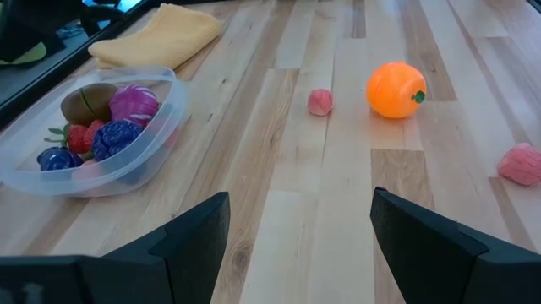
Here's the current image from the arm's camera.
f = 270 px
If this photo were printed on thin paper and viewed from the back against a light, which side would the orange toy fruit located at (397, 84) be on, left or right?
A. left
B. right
A
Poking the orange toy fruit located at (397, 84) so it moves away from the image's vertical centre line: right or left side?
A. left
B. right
A
